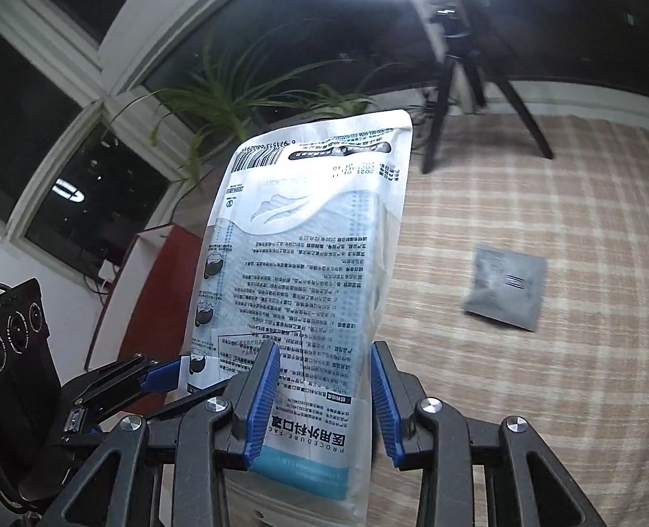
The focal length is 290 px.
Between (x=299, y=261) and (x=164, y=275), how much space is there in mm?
348

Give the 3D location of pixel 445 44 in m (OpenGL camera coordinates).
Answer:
(0.117, 0.215, -0.208)

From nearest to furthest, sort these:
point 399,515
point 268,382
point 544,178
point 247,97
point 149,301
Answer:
1. point 268,382
2. point 399,515
3. point 544,178
4. point 149,301
5. point 247,97

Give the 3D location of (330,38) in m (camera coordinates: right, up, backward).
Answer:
(0.010, 0.356, -0.361)

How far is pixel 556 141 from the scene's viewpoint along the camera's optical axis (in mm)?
261

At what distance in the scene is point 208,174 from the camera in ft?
2.272

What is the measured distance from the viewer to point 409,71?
38.2 centimetres

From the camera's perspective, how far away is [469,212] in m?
0.287

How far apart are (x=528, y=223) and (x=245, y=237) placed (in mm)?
268

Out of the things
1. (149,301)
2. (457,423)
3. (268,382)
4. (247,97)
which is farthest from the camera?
(247,97)

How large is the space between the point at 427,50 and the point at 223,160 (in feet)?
1.241

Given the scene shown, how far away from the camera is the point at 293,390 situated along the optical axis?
121 millimetres

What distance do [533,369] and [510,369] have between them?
0.071 feet

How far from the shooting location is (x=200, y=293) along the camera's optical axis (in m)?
0.155

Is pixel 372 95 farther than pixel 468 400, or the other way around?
pixel 372 95

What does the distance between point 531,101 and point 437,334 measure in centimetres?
36.8

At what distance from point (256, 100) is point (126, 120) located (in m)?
0.445

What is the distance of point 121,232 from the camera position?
0.646m

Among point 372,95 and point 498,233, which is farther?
point 372,95

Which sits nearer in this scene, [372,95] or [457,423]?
[457,423]

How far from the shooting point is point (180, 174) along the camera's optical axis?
0.735 metres

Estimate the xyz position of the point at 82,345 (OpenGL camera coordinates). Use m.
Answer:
(-0.581, -0.190, -0.502)

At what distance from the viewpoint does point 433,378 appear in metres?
0.229
